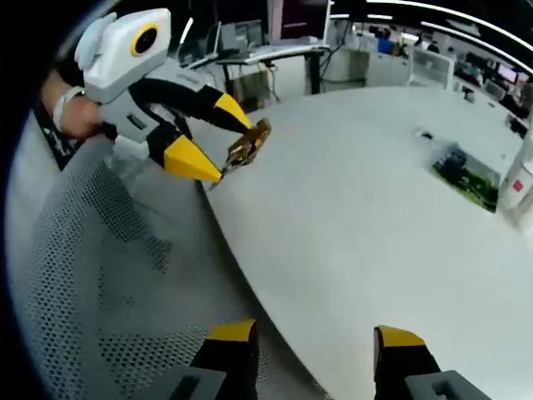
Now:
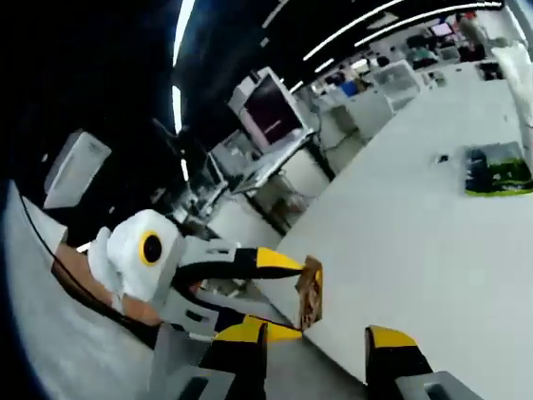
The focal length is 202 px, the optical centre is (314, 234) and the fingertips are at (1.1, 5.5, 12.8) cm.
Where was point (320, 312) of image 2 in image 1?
[250, 161]
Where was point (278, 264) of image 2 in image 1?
[233, 112]
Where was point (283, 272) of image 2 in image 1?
[232, 123]
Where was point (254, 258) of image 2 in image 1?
[215, 98]
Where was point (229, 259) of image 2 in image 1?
[194, 89]
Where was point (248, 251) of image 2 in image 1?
[214, 91]
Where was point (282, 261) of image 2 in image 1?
[237, 113]
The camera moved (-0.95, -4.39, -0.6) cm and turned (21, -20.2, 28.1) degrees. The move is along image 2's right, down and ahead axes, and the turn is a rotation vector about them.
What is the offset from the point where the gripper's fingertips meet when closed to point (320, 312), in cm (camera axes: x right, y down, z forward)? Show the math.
Match in image 1: (250, 161)
Lens distortion: too large to triangulate
Estimated depth ≈ 13.7 cm
Right of the camera ≈ 0.4 cm
Down from the camera ≈ 5.6 cm
From the fingertips = (right, down, depth) - fingertips = (0.4, 5.6, 13.7) - (1.1, 5.5, 12.8) = (-0.7, 0.1, 0.9) cm
Would closing now pinch that exact spot? maybe
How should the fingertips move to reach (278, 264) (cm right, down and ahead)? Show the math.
Match in image 1: (233, 112)
Lens distortion: too large to triangulate
Estimated depth ≈ 17.7 cm
Right of the camera = (x - centre x) * depth / focal length = (278 - 314) * 17.7 / 202 = -3.2 cm
Down from the camera = (y - centre y) * depth / focal length = (264 - 234) * 17.7 / 202 = 2.6 cm
From the fingertips = (right, down, depth) - fingertips = (-3.2, 2.6, 17.7) - (1.1, 5.5, 12.8) = (-4.3, -2.9, 4.9) cm
Would closing now pinch that exact spot? no
